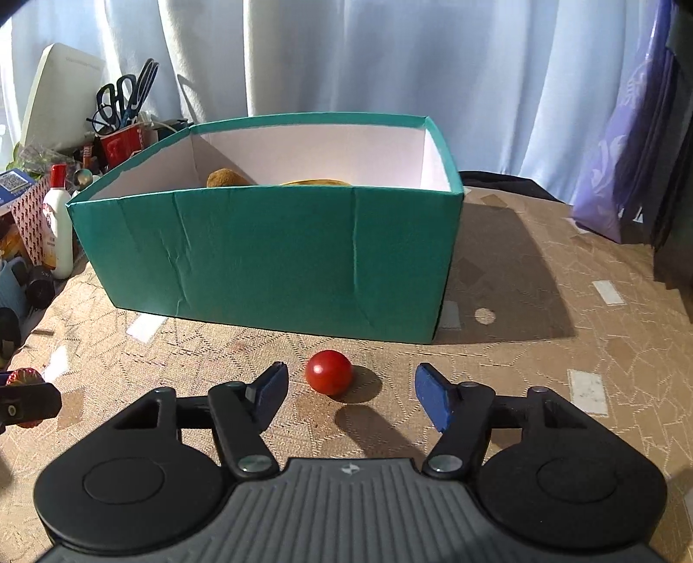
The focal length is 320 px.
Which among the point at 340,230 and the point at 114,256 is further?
the point at 114,256

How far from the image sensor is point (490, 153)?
0.499 meters

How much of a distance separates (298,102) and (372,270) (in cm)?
42.5

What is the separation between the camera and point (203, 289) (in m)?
0.209

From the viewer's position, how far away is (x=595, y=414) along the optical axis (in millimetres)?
164

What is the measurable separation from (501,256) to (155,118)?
27.12 inches

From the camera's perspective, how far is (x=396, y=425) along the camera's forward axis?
0.174 meters

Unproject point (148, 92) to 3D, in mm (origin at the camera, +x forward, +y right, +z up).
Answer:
(405, -357, 353)

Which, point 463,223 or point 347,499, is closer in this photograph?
point 347,499

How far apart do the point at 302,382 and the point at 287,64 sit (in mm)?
462

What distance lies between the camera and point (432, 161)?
0.256 meters

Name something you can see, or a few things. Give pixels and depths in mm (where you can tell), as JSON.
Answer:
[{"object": "brown kiwi", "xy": [225, 177], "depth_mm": 298}, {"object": "cherry tomato", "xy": [328, 372], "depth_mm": 179}, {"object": "yellow fruit", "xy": [315, 182]}]

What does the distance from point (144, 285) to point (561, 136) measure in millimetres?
622

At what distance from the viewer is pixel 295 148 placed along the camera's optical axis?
339 millimetres

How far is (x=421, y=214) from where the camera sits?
0.153 metres

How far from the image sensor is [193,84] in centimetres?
39.3

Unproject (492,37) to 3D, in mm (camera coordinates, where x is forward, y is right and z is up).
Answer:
(350, 221, 397)

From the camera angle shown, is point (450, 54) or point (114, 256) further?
point (450, 54)
